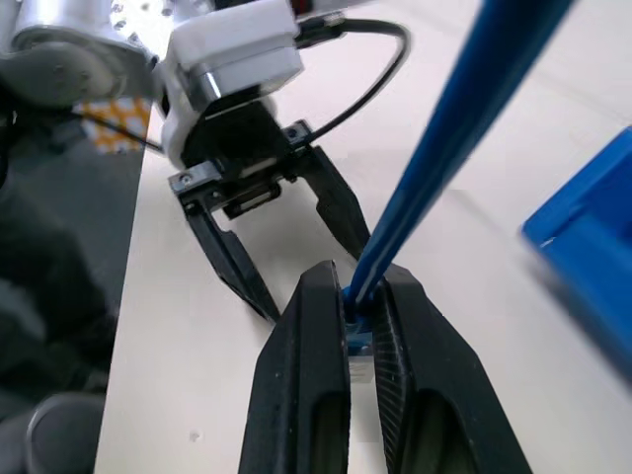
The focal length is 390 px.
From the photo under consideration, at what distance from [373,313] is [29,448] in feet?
1.154

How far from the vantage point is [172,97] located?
168mm

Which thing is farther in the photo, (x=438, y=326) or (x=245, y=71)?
(x=245, y=71)

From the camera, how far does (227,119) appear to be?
18.0 centimetres

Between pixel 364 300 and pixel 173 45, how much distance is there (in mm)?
105

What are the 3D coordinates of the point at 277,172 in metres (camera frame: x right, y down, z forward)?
(-0.017, -0.033, 0.200)

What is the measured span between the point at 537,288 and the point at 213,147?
0.178 metres

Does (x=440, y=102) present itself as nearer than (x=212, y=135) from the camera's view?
Yes

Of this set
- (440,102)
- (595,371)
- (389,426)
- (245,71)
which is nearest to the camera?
(440,102)

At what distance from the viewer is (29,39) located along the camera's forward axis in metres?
0.196

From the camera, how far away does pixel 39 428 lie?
1.021 ft

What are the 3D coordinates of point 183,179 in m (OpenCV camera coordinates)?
(-0.060, -0.027, 0.183)

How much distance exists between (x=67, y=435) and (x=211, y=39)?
337mm

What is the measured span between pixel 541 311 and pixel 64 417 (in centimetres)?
36.6

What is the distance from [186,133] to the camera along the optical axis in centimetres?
18.0

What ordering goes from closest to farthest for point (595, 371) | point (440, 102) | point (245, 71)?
point (440, 102)
point (245, 71)
point (595, 371)

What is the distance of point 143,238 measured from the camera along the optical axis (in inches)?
11.11

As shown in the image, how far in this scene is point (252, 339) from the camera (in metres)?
0.206

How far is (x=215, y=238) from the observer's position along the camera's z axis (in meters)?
0.184

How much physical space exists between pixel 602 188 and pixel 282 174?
149 mm

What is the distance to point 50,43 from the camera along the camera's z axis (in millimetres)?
197

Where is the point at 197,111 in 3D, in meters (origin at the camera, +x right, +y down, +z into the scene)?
(-0.043, -0.048, 0.148)

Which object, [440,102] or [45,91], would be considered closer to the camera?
[440,102]
